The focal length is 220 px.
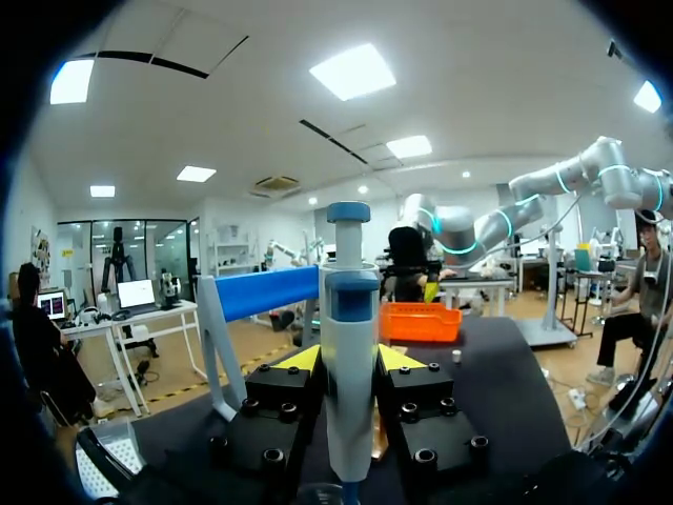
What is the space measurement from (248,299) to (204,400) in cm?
28.2

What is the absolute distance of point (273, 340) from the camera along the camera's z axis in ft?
8.93

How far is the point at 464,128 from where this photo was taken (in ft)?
7.68

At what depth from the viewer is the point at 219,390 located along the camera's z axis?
1.056 ft

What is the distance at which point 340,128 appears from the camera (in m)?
2.46

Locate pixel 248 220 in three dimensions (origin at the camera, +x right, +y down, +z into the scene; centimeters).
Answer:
(-238.9, -104.3, 497.4)

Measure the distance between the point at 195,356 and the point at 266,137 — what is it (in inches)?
111.59

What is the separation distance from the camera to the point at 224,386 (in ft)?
1.35

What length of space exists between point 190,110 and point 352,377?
264.1cm

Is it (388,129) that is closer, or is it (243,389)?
(243,389)

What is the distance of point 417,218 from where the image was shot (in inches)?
20.49

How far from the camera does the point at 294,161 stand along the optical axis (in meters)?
3.28

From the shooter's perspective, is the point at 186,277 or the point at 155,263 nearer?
the point at 155,263

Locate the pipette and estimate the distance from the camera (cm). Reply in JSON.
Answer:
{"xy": [349, 317], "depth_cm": 8.8}

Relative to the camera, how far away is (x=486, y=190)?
4499 millimetres

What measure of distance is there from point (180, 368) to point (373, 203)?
5658mm

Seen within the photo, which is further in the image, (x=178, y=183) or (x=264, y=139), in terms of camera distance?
(x=178, y=183)

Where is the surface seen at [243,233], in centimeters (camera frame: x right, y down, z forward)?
(-244.3, -71.6, 482.4)
